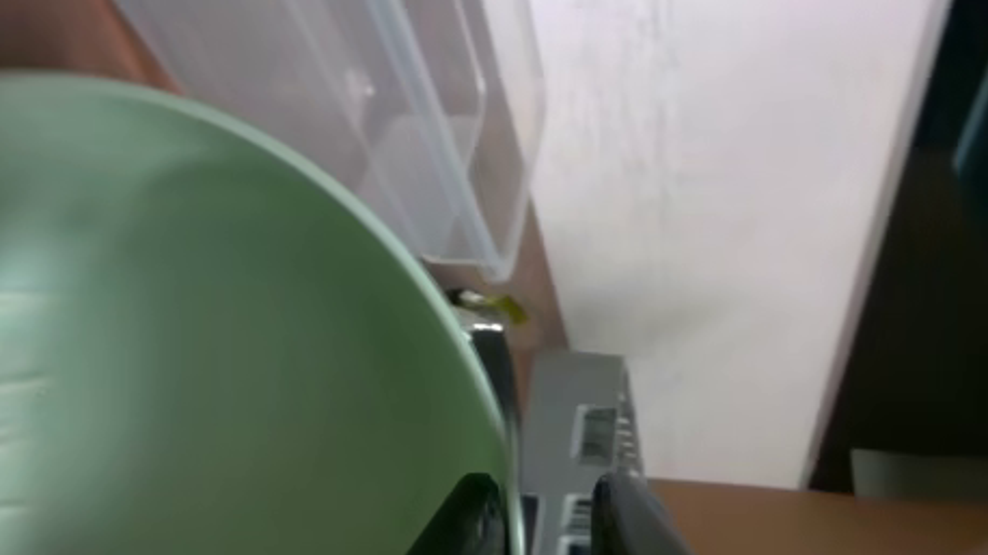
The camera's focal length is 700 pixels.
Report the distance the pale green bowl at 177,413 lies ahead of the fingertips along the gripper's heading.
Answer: 4.0 cm
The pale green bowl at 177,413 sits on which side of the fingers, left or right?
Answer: left
